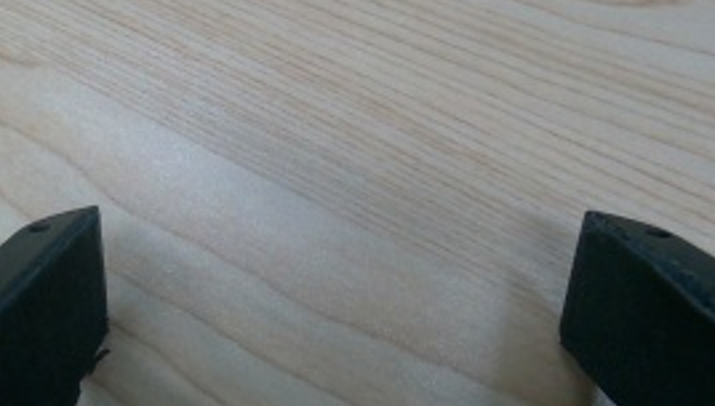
camera-nearest of the point at (606, 388) and the point at (436, 6) = the point at (606, 388)
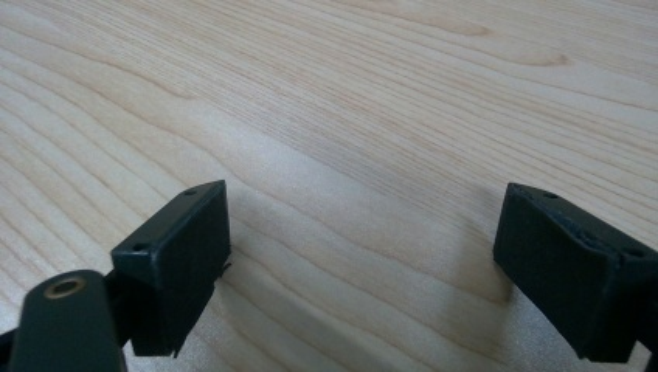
camera-nearest of the point at (284, 165) and the point at (56, 47) = the point at (284, 165)
